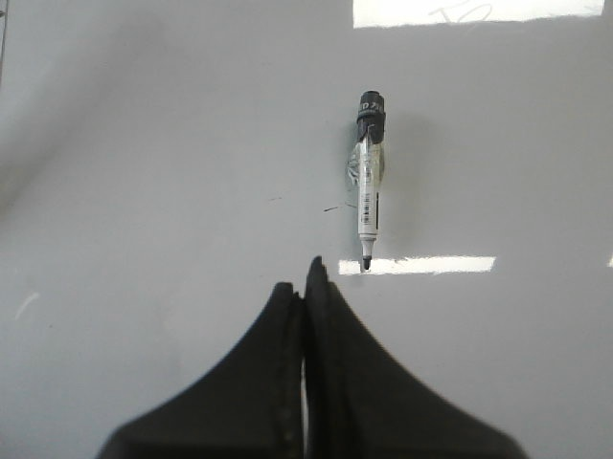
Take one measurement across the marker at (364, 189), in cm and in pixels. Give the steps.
Actual size: about 14.0 cm
Edges: (363, 272), (367, 91)
Size in pixels = sqrt((367 - 363)^2 + (272 - 91)^2) = 181 px
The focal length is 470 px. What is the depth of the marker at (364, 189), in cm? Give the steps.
Distance = focal length * actual size / size in pixels = 470 * 14.0 / 181 = 36.4 cm
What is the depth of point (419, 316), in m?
0.357
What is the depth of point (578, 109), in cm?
39.0
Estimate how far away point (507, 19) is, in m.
0.407
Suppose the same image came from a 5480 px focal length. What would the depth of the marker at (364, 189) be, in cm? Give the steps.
Distance = focal length * actual size / size in pixels = 5480 * 14.0 / 181 = 423.9 cm
